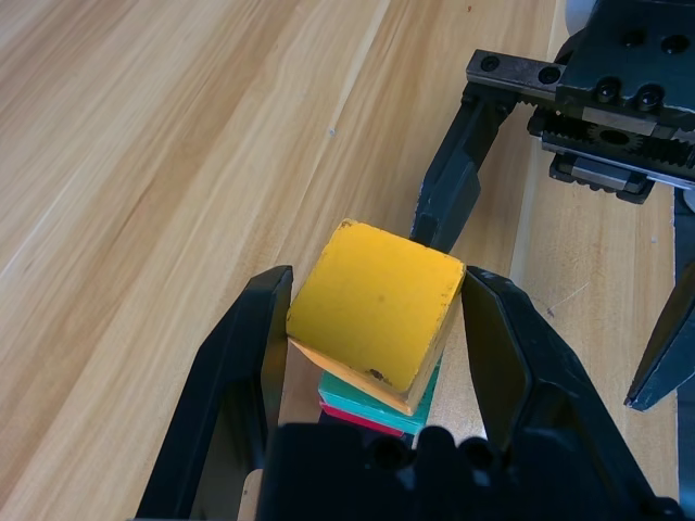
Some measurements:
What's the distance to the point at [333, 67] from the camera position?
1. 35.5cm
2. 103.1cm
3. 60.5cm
1.

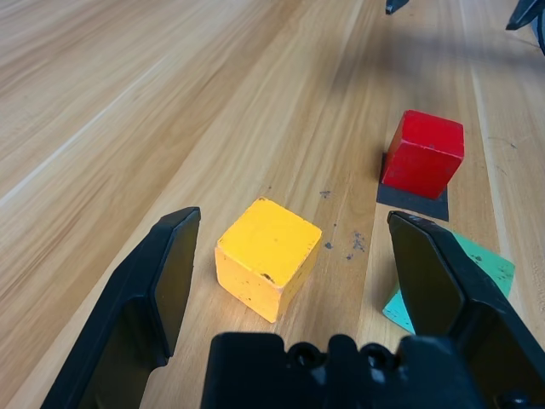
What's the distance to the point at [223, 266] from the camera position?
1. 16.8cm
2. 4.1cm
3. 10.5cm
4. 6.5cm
1.

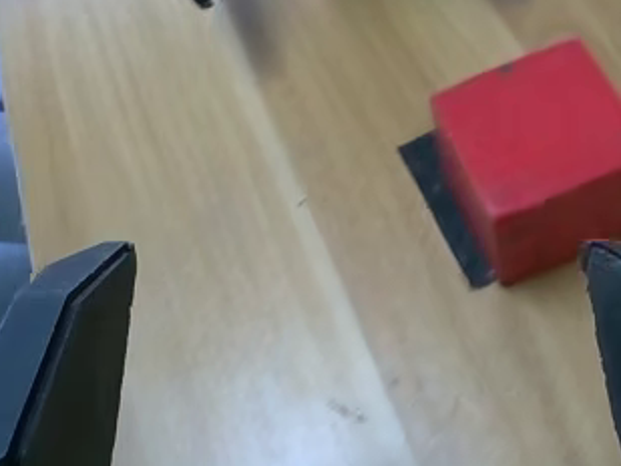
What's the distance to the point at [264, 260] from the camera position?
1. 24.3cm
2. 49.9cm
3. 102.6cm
1.

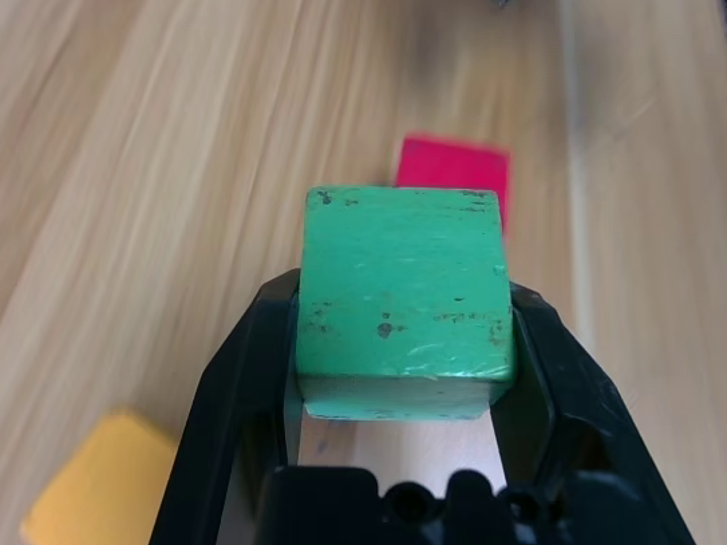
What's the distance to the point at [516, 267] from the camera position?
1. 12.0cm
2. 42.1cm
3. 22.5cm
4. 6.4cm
3.

